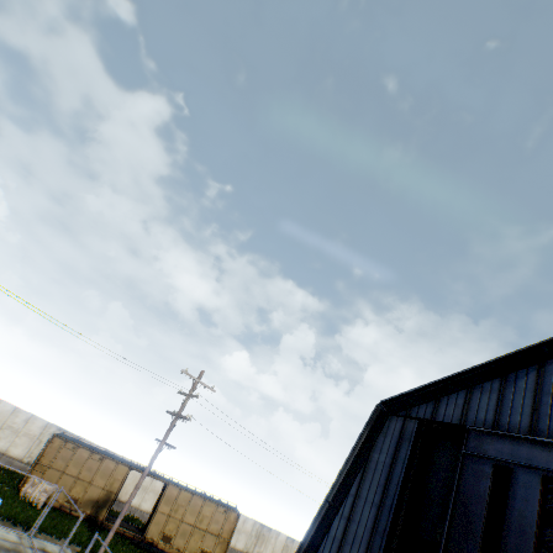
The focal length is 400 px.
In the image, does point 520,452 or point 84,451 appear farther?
point 84,451

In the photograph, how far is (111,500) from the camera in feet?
78.0

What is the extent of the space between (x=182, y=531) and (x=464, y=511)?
59.2ft

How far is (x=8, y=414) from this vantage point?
90.5 feet

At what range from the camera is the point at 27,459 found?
27.9 metres

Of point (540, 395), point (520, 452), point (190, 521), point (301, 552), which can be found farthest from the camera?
point (190, 521)

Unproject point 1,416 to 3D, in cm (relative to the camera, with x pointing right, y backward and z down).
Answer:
(-1883, -2735, 974)

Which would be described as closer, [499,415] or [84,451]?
[499,415]

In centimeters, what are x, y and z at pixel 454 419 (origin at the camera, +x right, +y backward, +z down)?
(746, -1604, 599)

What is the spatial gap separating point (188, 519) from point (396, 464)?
1520cm

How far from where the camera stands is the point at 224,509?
25246 mm

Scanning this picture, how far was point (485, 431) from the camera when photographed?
14740mm

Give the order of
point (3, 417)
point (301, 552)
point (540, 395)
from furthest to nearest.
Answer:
point (3, 417), point (301, 552), point (540, 395)

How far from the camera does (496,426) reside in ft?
48.3

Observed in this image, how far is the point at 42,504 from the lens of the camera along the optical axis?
73.2ft

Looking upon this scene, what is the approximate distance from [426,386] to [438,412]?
1.27 m

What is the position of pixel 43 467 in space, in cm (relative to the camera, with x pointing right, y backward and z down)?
(-1384, -2356, 1147)

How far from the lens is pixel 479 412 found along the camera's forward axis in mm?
15511

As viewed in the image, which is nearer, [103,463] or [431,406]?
[431,406]

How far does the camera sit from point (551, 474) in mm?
12479

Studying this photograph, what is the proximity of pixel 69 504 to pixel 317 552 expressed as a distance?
15.6 metres

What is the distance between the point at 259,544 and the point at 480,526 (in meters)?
32.5

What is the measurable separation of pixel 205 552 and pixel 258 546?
57.6 feet
